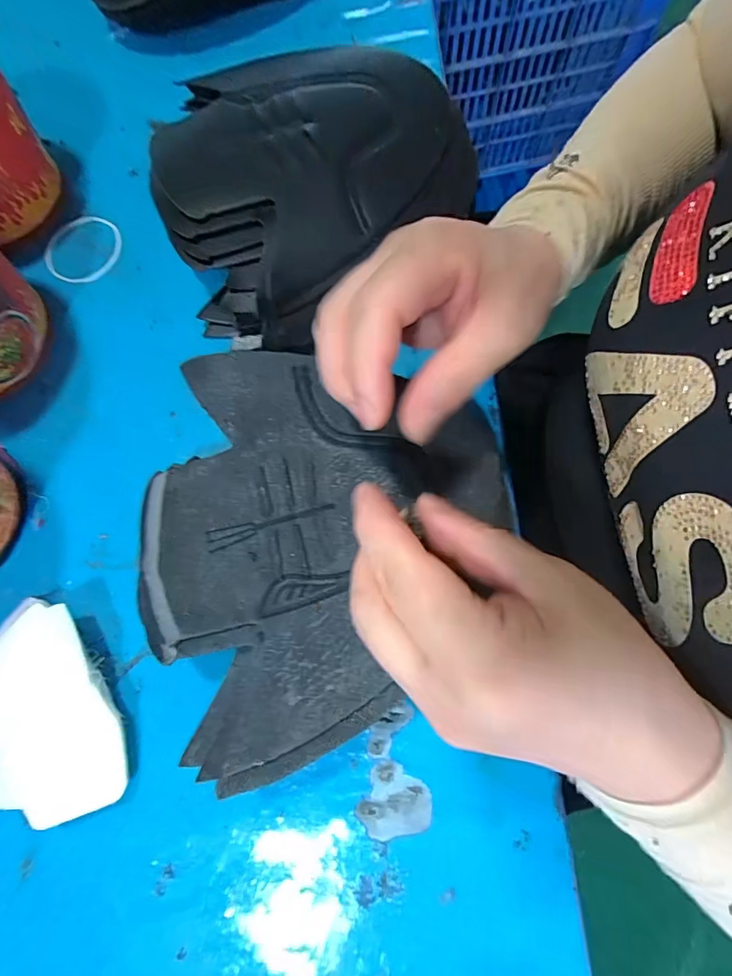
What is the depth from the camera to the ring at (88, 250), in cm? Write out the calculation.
Opposite edges: (44, 252), (122, 252)
Real span across the line of sight ≈ 5.7 cm
Span in the image = 122 - 44 = 78 px
Focal length ≈ 440 px
Depth = focal length · real span / span in the image = 440 · 5.7 / 78 = 32.2 cm
